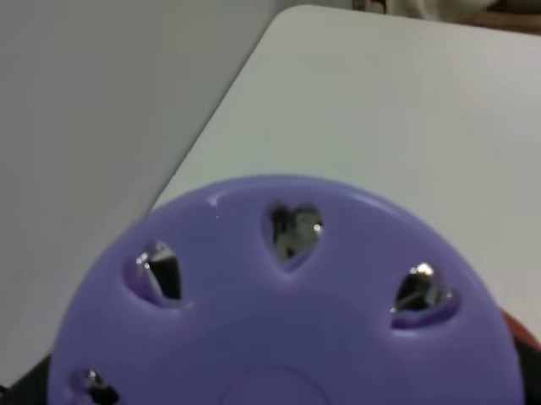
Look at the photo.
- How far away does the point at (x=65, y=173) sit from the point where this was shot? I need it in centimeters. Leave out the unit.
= 32.1
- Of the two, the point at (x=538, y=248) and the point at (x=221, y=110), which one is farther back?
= point at (x=221, y=110)
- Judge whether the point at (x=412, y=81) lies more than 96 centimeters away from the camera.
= No
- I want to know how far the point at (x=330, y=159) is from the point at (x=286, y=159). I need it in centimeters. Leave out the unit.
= 3.2
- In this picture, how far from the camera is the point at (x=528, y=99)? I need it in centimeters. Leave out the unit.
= 37.5
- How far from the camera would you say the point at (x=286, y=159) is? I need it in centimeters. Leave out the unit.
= 38.0
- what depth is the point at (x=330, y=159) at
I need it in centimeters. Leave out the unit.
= 37.3
